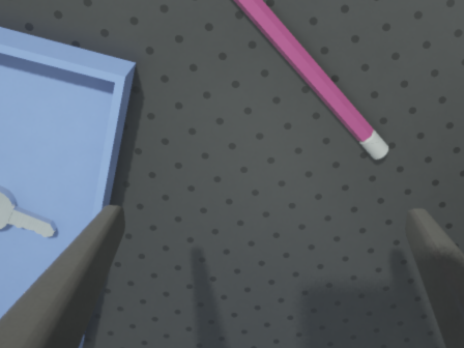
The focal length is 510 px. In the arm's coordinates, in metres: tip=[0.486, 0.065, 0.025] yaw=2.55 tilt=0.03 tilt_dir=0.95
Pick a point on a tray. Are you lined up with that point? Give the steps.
Tray: pixel (5, 146)
Going straight down, the gripper lands at: (268, 119)
Gap right in the image ≈ -0.108 m
Gap up in the image ≈ -0.013 m
Image right, in the arm's axes = (cos(yaw), sin(yaw)) = (cos(2.55), sin(2.55)) = (-0.830, 0.558)
Image up, in the arm's axes = (-sin(yaw), cos(yaw)) = (-0.558, -0.830)
Move = gap right × image right + gap up × image up = -0.108 × (-0.830, 0.558) + (-0.013) × (-0.558, -0.830) = (0.097, -0.049) m
Goal = tip + move = (0.486, 0.065) + (0.097, -0.049) = (0.583, 0.016) m
Length of the move = √(0.097² + (-0.049)²) = 0.109 m
Lined up (within 0.02 m)? 0.109 ≥ 0.02, so no
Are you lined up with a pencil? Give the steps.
Pencil: pixel (289, 48)
Going straight down, the gripper lands at: (268, 119)
Gap right in the image ≈ 0.008 m
Gap up in the image ≈ 0.033 m
Image right, in the arm's axes = (cos(yaw), sin(yaw)) = (cos(2.55), sin(2.55)) = (-0.830, 0.558)
Image up, in the arm's axes = (-sin(yaw), cos(yaw)) = (-0.558, -0.830)
Move = gap right × image right + gap up × image up = 0.008 × (-0.830, 0.558) + 0.033 × (-0.558, -0.830) = (-0.025, -0.023) m
Goal = tip + move = (0.486, 0.065) + (-0.025, -0.023) = (0.461, 0.042) m
Length of the move = √((-0.025)² + (-0.023)²) = 0.034 m
Lined up (within 0.02 m)? 0.034 ≥ 0.02, so no
